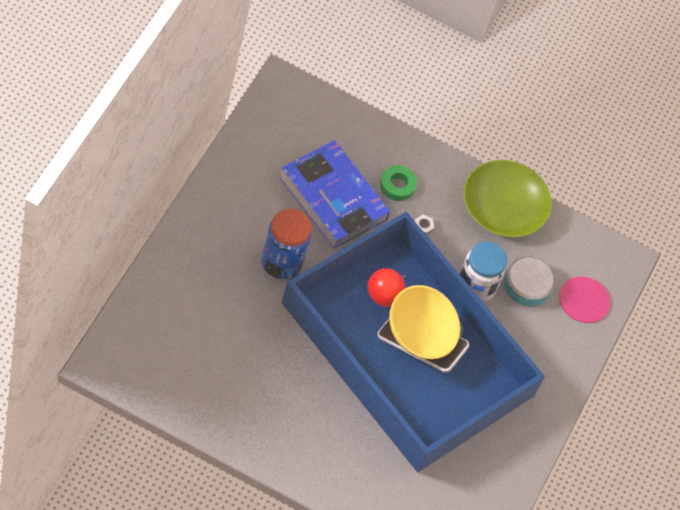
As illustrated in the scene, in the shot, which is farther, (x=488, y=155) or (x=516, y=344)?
(x=488, y=155)

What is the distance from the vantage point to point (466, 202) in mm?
4047

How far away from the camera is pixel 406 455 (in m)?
3.808

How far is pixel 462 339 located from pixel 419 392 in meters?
0.116

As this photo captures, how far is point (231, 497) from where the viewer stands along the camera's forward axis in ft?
15.378

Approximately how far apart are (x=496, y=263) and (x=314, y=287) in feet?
1.033

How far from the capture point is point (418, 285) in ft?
13.070

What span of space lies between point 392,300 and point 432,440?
0.246 metres

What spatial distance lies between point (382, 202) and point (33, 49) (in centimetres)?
141.0

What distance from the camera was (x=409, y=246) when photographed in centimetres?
400.7

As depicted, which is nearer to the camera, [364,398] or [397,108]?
[364,398]

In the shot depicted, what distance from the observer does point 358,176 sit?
404.3cm

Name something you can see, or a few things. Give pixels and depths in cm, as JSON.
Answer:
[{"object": "jar", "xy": [484, 269], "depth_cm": 390.5}]

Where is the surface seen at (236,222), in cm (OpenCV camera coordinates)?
(-18.0, -5.6, 399.0)

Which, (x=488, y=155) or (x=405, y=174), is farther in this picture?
(x=488, y=155)

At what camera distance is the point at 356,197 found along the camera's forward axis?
402.0cm

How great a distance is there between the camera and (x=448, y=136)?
5219 mm

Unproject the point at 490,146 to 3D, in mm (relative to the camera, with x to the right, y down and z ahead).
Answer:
(342, -247, 5224)
